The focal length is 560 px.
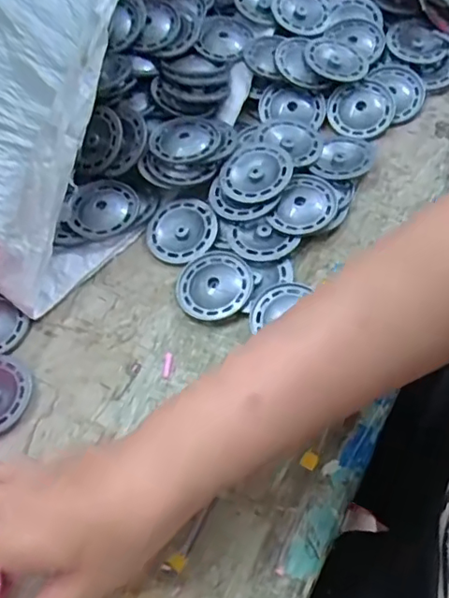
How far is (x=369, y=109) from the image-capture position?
48.2cm

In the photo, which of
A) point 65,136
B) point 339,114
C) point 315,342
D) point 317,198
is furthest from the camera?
point 339,114

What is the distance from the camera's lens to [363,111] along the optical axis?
0.482 metres

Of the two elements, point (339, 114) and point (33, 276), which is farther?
point (339, 114)

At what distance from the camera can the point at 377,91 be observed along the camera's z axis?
0.488 metres

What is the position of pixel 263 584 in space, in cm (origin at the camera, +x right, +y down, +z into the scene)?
(2.3, 16.9, 32.2)

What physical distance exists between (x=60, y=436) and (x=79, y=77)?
0.247 metres

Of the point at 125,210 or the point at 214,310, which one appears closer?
the point at 214,310

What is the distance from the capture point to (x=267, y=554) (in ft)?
1.079

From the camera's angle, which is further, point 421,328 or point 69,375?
point 69,375

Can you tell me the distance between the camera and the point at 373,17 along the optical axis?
0.525m

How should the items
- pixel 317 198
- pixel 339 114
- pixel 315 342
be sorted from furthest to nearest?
1. pixel 339 114
2. pixel 317 198
3. pixel 315 342

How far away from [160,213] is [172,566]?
26.5 cm

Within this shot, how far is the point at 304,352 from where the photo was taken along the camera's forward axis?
265mm

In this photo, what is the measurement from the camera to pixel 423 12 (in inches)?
20.31

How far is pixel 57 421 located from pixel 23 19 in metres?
0.285

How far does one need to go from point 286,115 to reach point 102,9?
168mm

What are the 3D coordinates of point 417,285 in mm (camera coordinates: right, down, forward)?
(96, -6, 271)

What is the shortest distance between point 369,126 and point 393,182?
0.058m

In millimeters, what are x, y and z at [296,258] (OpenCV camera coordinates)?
(57, -31, 431)

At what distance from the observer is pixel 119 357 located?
16.17 inches

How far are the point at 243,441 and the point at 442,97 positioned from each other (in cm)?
37.8

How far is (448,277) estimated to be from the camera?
0.267 meters
